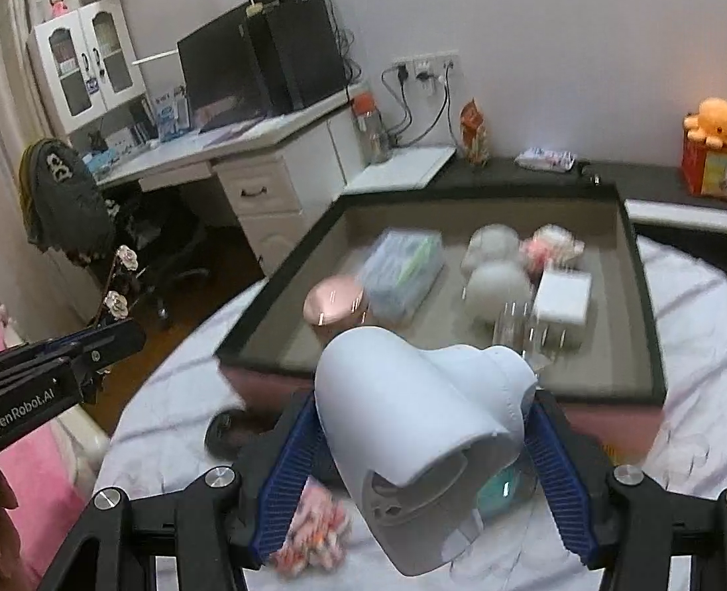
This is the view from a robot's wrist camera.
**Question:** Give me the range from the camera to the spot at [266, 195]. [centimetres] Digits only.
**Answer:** 122.5

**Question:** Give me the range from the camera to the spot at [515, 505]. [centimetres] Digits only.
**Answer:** 19.0

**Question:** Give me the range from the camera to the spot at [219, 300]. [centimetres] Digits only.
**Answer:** 189.4

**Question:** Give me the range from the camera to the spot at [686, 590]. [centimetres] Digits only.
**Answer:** 11.0

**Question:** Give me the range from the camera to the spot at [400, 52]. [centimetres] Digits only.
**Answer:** 125.3

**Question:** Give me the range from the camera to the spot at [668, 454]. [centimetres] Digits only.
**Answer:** 17.2

